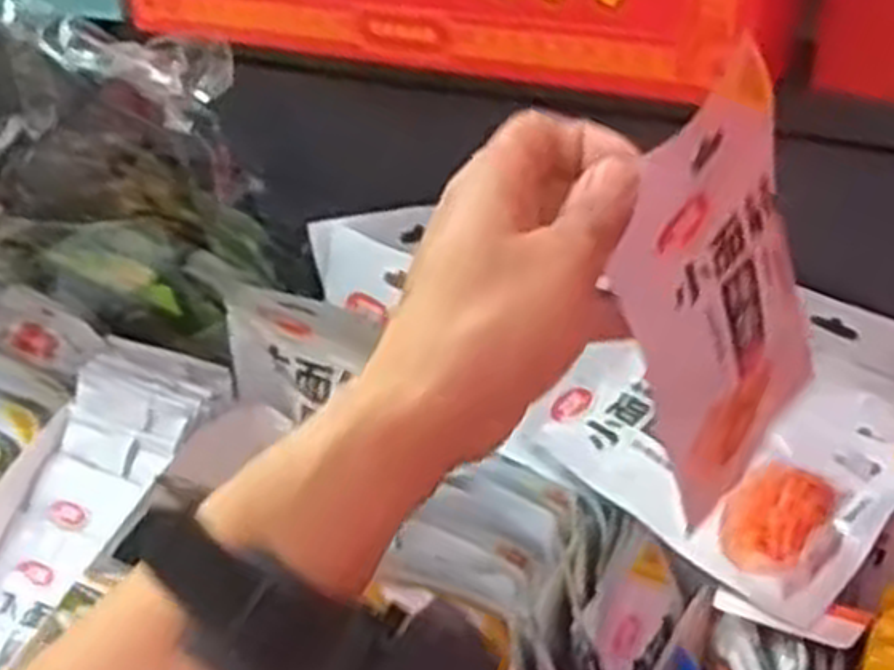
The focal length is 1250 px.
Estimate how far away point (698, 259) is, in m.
0.47
